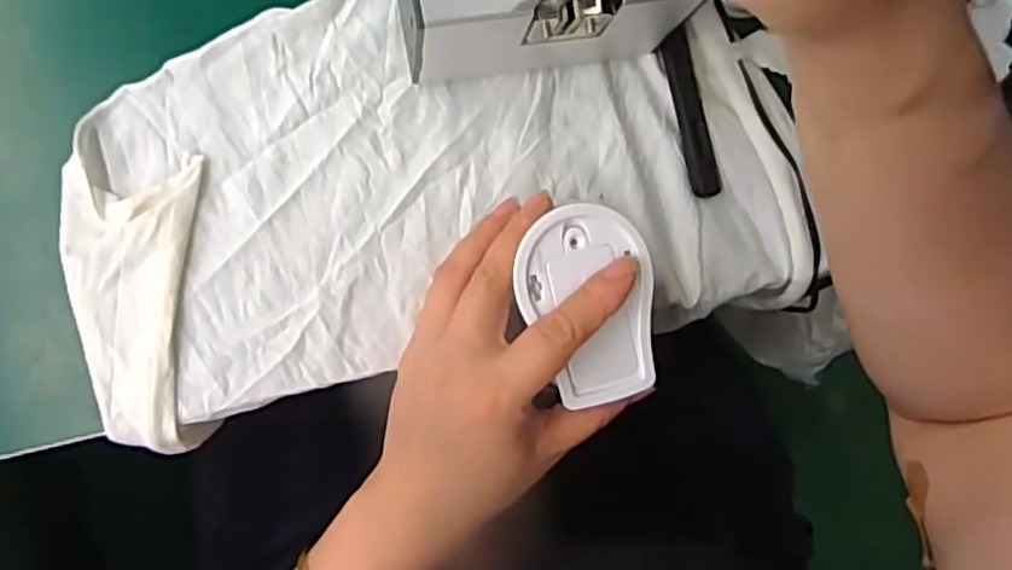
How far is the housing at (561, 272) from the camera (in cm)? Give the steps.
Edges: (584, 203), (584, 409)
Actual size ≈ 9.2 cm
Apparent size = 409 - 203 = 206 px
Focal length ≈ 750 px
Depth = focal length · actual size / apparent size = 750 · 9.2 / 206 = 33.5 cm
